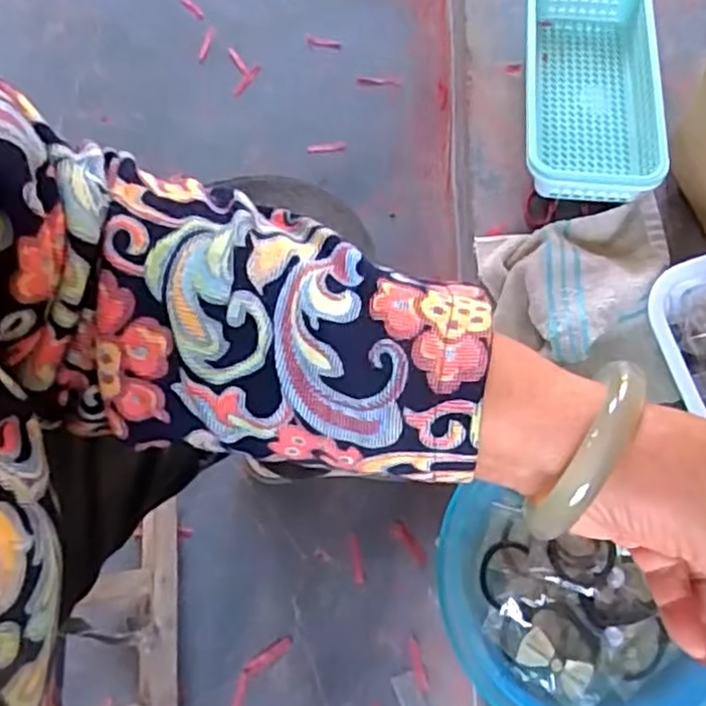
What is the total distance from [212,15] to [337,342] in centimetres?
92.5

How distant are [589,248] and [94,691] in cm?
66.2

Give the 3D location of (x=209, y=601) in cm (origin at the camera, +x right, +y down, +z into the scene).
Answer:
(-14.3, 25.4, 75.5)

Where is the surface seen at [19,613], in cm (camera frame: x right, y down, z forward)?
(-10.8, 8.5, 24.9)

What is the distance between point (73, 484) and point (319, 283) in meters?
0.199

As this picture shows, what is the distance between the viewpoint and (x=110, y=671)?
0.768 meters

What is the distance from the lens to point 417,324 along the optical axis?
25.7 cm

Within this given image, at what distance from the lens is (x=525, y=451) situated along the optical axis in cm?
25.1

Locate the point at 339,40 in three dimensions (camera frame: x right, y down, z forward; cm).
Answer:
(-1.6, -45.3, 98.8)

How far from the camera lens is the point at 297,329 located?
0.268 meters

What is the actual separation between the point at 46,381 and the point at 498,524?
0.383m

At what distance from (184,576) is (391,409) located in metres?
0.578

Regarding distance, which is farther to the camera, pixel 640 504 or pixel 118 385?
pixel 118 385

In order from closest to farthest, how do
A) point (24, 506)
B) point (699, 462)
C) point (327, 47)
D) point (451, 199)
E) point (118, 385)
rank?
point (699, 462) < point (24, 506) < point (118, 385) < point (451, 199) < point (327, 47)

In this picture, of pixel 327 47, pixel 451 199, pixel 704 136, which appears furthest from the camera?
pixel 327 47

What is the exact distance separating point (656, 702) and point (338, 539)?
1.198 ft

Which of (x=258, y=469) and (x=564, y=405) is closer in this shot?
(x=564, y=405)

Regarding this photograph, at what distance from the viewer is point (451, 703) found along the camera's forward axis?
69.8cm

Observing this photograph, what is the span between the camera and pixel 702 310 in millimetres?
559

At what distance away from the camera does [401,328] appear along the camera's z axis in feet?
0.841

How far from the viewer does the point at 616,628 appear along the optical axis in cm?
50.2

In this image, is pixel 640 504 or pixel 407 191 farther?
pixel 407 191

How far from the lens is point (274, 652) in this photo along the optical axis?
2.424 feet
